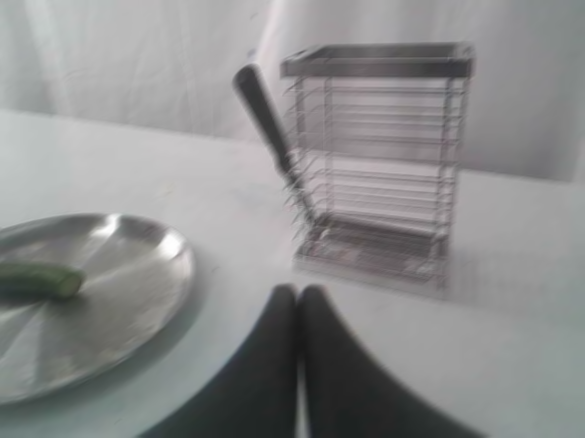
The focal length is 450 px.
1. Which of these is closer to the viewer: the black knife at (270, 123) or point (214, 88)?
The black knife at (270, 123).
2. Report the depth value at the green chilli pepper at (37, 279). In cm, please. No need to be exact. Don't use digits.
Forty-one centimetres.
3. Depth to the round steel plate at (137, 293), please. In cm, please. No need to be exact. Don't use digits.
Forty-two centimetres.
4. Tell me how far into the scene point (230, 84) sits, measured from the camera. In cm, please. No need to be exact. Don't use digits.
Eighty-eight centimetres.
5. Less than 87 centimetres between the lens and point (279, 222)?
Yes.
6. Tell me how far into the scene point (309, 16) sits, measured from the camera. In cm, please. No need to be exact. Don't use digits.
Seventy-seven centimetres.
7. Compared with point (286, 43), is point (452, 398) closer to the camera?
Yes.
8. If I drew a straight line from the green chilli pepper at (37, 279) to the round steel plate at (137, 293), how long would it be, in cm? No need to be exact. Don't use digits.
Nine centimetres.
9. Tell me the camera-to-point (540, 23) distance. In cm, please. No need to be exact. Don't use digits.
Sixty-six centimetres.
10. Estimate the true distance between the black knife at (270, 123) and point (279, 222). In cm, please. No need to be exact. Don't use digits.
Nineteen centimetres.
